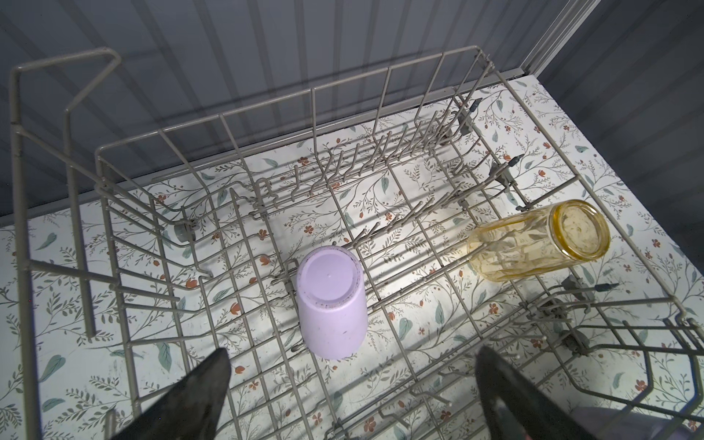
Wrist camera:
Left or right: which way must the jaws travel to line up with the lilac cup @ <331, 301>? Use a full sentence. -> The side of the gripper that the lilac cup @ <331, 301> is on is the left.
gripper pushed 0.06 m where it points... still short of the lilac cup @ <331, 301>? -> yes
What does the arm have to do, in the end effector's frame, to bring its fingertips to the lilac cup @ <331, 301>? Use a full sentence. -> Using the gripper's own axes, the move from the fingertips to the lilac cup @ <331, 301> is 0.017 m to the left, 0.062 m down and 0.092 m forward.
